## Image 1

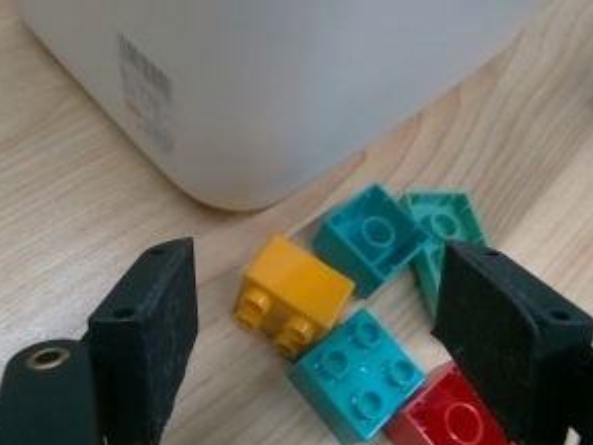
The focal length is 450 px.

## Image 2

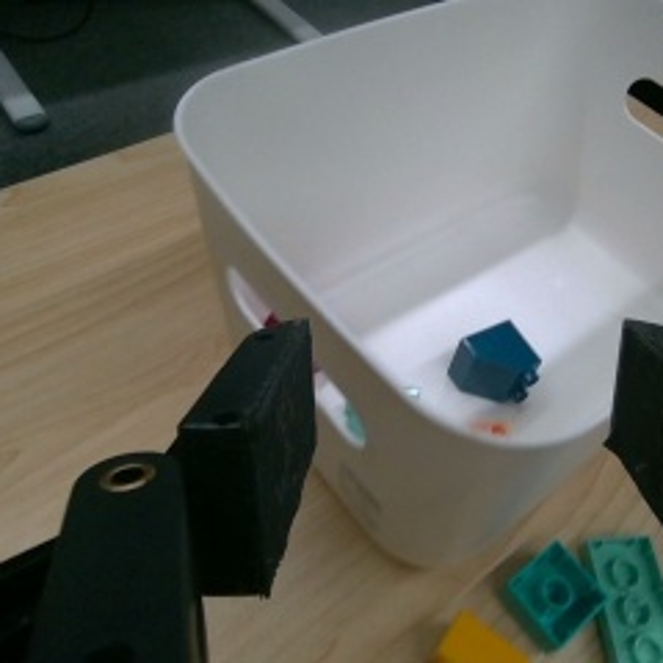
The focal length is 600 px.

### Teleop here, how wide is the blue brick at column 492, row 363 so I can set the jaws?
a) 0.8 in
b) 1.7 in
b) 1.7 in

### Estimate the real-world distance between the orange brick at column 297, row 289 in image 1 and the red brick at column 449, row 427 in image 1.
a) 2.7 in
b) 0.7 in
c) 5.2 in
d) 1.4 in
a) 2.7 in

